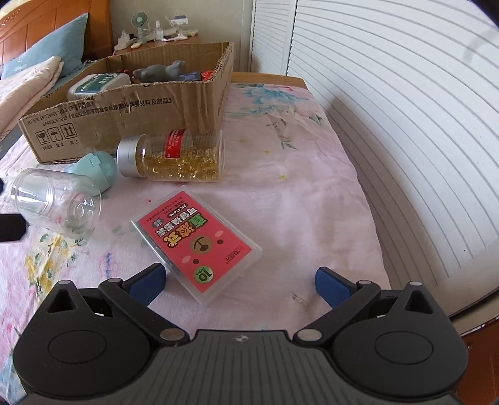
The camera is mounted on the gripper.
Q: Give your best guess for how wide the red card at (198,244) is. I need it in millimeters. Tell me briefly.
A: The span of the red card at (198,244) from edge to edge is 45 mm.
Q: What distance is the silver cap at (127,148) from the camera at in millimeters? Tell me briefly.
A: The z-distance from the camera to the silver cap at (127,148) is 176 mm.
